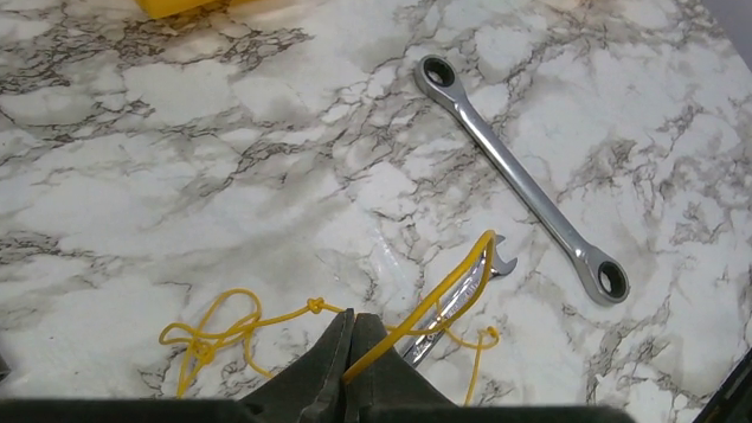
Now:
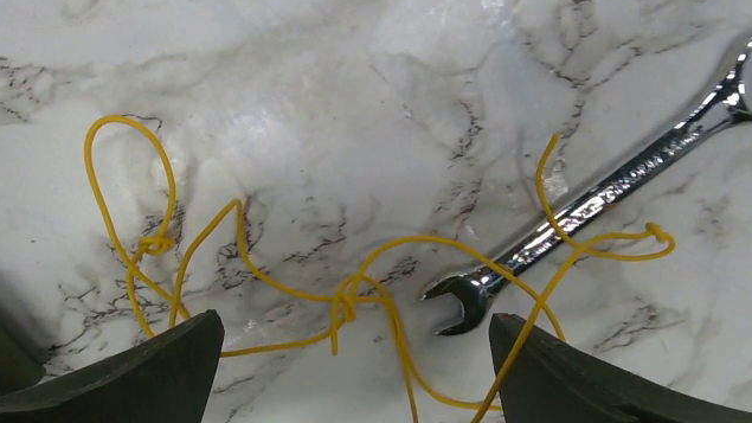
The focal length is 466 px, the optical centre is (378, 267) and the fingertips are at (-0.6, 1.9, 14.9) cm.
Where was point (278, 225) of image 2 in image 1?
[266, 346]
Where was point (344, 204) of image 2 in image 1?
[306, 331]
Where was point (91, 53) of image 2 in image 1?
[151, 249]
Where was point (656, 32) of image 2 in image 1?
[445, 239]
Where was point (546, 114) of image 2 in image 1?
[407, 276]
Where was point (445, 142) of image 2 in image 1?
[359, 292]
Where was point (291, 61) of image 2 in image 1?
[272, 252]
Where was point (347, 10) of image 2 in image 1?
[300, 229]
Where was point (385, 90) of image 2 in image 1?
[323, 266]
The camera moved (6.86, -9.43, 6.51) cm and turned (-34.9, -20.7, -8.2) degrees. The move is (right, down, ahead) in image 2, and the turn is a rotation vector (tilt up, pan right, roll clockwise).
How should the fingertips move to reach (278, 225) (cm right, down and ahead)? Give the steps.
Same point in image 1: (266, 346)
Lens distortion: small
Without the rotation = (266, 346) rotated by (34.9, 20.7, 8.2) degrees = (451, 40)
Parallax in y = 40 − 225 = -185 px
Pixels from centre = 40 − 267 = -227 px
Depth = (focal length × move down − pixels from centre × move ahead) ÷ parallax = (466 × (-9.43) − (-227) × 6.51) ÷ (-185) = (-4394.38 − (-1477.77)) ÷ (-185) = -2916.61 ÷ (-185) = 15.8 cm
Right of the camera = (x − centre x) × depth ÷ focal length = (278 − 378) × 15.8 ÷ 466 = -3.4 cm
Down from the camera = (y − centre y) × depth ÷ focal length = (225 − 267) × 15.8 ÷ 466 = -1.4 cm
From the fingertips = (right, down, depth) − fingertips = (-3.4, -1.4, 15.8) − (-0.6, 1.9, 14.9) = (-2.8, -3.3, 0.9) cm
Would the fingertips close on that exact spot? no
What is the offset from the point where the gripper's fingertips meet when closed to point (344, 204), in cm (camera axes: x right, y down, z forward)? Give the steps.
Same point in image 1: (306, 331)
Lens distortion: small
Without the rotation = (306, 331) rotated by (34.9, 20.7, 8.2) degrees = (497, 26)
Parallax in y = 26 − 204 = -178 px
Pixels from centre = 26 − 267 = -241 px
Depth = (focal length × move down − pixels from centre × move ahead) ÷ parallax = (466 × (-9.43) − (-241) × 6.51) ÷ (-178) = (-4394.38 − (-1568.91)) ÷ (-178) = -2825.47 ÷ (-178) = 15.9 cm
Right of the camera = (x − centre x) × depth ÷ focal length = (344 − 378) × 15.9 ÷ 466 = -1.2 cm
Down from the camera = (y − centre y) × depth ÷ focal length = (204 − 267) × 15.9 ÷ 466 = -2.1 cm
From the fingertips = (right, down, depth) − fingertips = (-1.2, -2.1, 15.9) − (-0.6, 1.9, 14.9) = (-0.6, -4.0, 1.0) cm
Would the fingertips close on that exact spot? no
